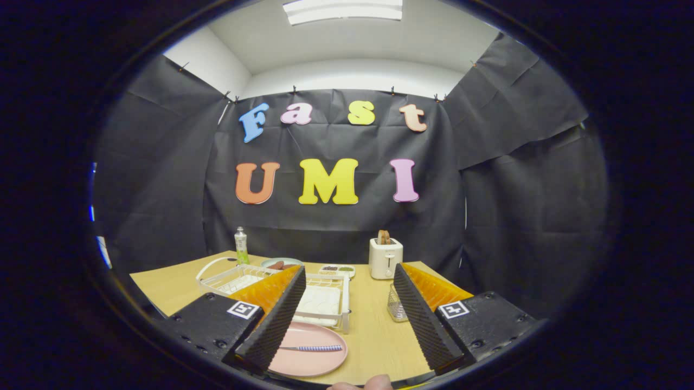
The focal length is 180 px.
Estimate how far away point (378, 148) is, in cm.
106.9
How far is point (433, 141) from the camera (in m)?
1.072
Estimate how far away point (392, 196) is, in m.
1.025
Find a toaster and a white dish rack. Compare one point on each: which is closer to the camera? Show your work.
Toaster: pixel (385, 258), depth ~ 63.0 cm
White dish rack: pixel (325, 300), depth ~ 42.5 cm
Comparison: 42.5 < 63.0
Answer: white dish rack
